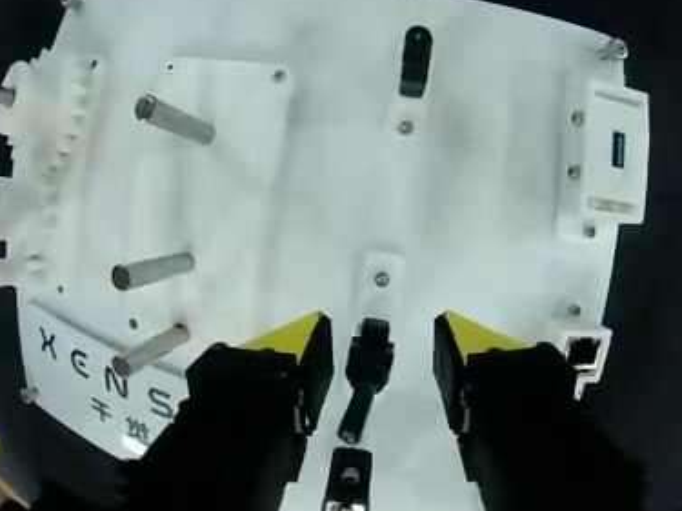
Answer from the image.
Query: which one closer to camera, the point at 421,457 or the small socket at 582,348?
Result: Closer: the small socket at 582,348
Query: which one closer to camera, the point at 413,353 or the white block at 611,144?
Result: Closer: the white block at 611,144
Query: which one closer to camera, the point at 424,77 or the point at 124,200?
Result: Closer: the point at 424,77
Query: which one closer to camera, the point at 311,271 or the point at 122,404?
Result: Closer: the point at 311,271
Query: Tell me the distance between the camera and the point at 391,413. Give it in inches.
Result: Estimated at 5.6 inches.
